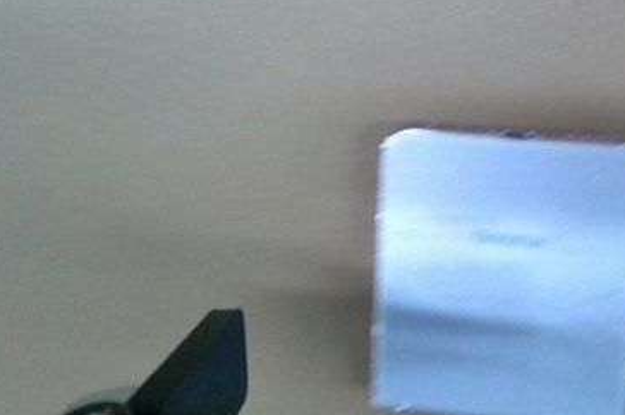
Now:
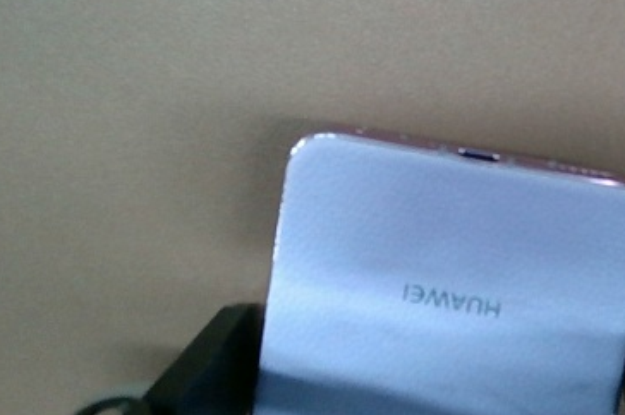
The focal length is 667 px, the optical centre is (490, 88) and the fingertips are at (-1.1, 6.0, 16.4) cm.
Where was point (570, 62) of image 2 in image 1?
[585, 58]
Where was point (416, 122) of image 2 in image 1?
[470, 114]
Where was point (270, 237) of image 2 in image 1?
[375, 207]
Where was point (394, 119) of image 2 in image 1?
[453, 113]
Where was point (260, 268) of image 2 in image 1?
[371, 229]
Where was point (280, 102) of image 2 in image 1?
[366, 110]
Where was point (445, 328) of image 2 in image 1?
[505, 260]
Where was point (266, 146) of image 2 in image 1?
[362, 143]
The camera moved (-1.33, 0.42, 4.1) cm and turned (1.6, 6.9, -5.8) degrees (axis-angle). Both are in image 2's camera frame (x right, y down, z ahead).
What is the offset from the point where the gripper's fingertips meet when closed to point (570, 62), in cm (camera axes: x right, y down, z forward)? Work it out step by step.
Match in image 1: (585, 58)
Lens distortion: small
With the camera's turn undone = (585, 58) rotated by (-1.6, -6.9, 5.8) degrees = (506, 82)
Shift in x = 506 − 570 = -64 px
Pixels from centre = 506 − 490 = 16 px
Depth = (focal length × move right − pixels from centre × move ahead) ÷ shift = (667 × (-1.33) − 16 × 4.1) ÷ (-64) = (-887.11 − 65.6) ÷ (-64) = -952.71 ÷ (-64) = 14.9 cm
Right of the camera = (x − centre x) × depth ÷ focal length = (570 − 490) × 14.9 ÷ 667 = 1.8 cm
Down from the camera = (y − centre y) × depth ÷ focal length = (62 − 88) × 14.9 ÷ 667 = -0.6 cm
From the fingertips = (right, down, depth) − fingertips = (1.8, -0.6, 14.9) − (-1.1, 6.0, 16.4) = (2.9, -6.6, -1.5) cm
If I closed now, would that point be between the fingertips? no
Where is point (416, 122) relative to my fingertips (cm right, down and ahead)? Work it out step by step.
Match in image 1: (470, 114)
Lens distortion: small
With the camera's turn undone = (470, 114) rotated by (-1.6, -6.9, 5.8) degrees = (385, 127)
Shift in x = 385 − 416 = -31 px
Pixels from centre = 385 − 490 = -105 px
Depth = (focal length × move right − pixels from centre × move ahead) ÷ shift = (667 × (-1.33) − (-105) × 4.1) ÷ (-31) = (-887.11 − (-430.5)) ÷ (-31) = -456.61 ÷ (-31) = 14.7 cm
Right of the camera = (x − centre x) × depth ÷ focal length = (416 − 490) × 14.7 ÷ 667 = -1.6 cm
Down from the camera = (y − centre y) × depth ÷ focal length = (122 − 88) × 14.7 ÷ 667 = 0.7 cm
From the fingertips = (right, down, depth) − fingertips = (-1.6, 0.7, 14.7) − (-1.1, 6.0, 16.4) = (-0.5, -5.3, -1.7) cm
If I closed now, would that point be between the fingertips? no
